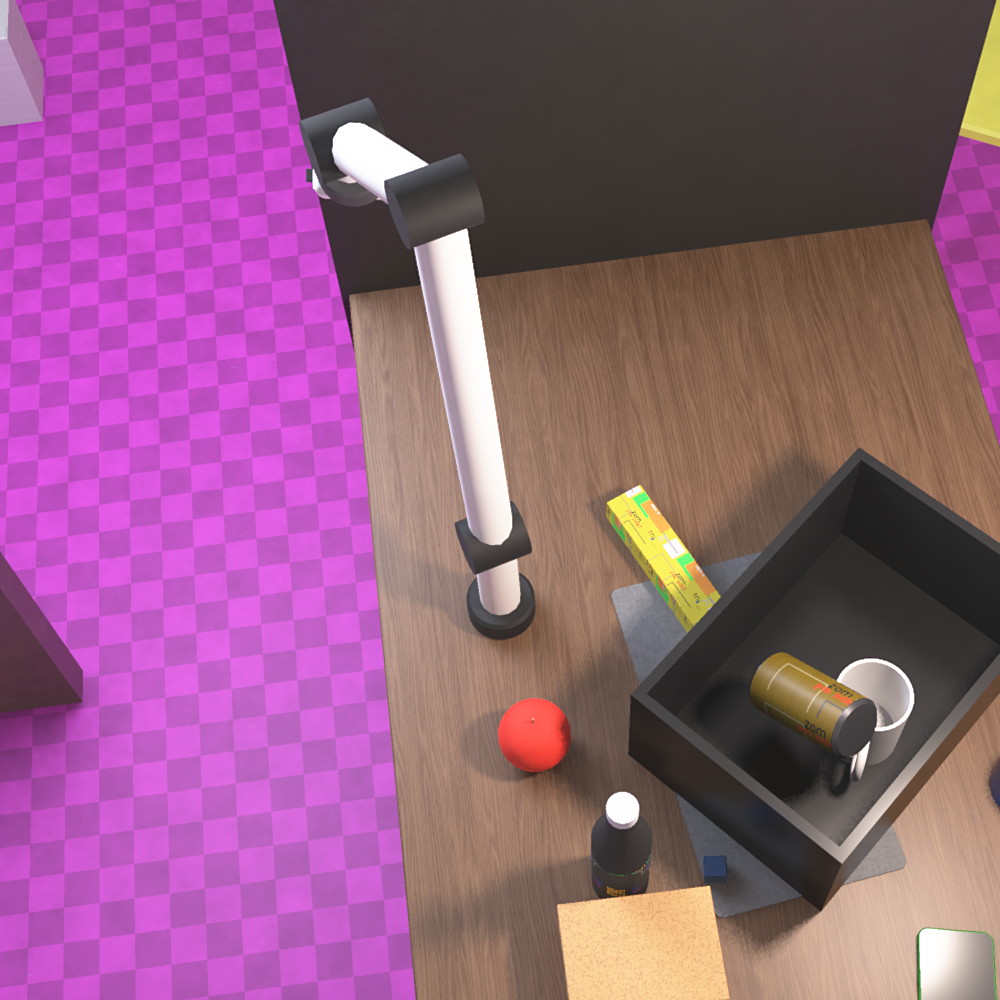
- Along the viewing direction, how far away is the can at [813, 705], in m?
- 1.63 meters
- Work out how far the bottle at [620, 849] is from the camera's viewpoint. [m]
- 1.57 meters
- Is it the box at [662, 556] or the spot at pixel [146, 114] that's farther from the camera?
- the spot at pixel [146, 114]
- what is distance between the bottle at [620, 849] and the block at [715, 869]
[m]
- 0.17 meters
